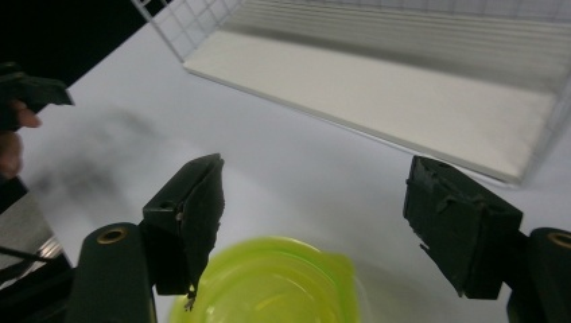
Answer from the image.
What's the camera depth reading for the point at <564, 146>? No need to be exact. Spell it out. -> twenty centimetres
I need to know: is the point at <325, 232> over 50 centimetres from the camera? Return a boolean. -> false
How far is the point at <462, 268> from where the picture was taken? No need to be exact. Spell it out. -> seven centimetres
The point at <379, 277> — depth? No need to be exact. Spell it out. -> nineteen centimetres
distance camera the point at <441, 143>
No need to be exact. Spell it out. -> twenty-two centimetres
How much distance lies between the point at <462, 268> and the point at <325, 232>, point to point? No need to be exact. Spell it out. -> fifteen centimetres
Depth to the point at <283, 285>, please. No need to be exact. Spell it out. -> fifteen centimetres
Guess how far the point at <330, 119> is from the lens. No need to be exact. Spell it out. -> twenty-seven centimetres
